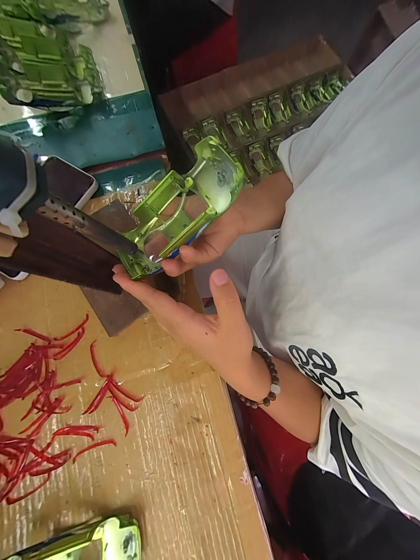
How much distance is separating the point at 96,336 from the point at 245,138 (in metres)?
0.72

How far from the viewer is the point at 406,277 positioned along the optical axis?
135 mm

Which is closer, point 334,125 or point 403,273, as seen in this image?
point 403,273

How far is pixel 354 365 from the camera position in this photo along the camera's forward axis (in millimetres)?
153

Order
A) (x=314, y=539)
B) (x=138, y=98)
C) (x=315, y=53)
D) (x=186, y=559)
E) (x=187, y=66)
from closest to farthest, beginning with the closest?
(x=186, y=559) → (x=138, y=98) → (x=314, y=539) → (x=315, y=53) → (x=187, y=66)

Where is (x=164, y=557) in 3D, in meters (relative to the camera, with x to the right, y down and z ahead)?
(-0.045, 0.276, 0.186)

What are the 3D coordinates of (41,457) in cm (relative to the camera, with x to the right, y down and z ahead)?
(-17.8, 18.8, 19.9)

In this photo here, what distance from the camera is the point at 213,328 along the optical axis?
16.6 cm

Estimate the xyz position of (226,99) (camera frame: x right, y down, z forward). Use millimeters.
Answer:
(62, -677, 702)

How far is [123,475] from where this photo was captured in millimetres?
198

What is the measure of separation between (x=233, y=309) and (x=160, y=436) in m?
0.18

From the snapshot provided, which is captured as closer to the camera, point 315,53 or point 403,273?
point 403,273

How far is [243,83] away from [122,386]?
3.196 ft

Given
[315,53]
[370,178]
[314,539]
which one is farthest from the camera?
[315,53]

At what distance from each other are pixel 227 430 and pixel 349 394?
0.13 meters

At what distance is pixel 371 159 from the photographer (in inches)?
6.35

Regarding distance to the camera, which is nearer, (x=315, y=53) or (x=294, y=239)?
(x=294, y=239)

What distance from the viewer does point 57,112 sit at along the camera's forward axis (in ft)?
0.92

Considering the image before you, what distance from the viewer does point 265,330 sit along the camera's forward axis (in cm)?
27.1

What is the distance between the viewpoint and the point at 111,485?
19.7cm

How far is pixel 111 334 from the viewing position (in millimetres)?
220

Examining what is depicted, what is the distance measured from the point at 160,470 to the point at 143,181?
14.07 inches

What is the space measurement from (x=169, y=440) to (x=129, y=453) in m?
0.04
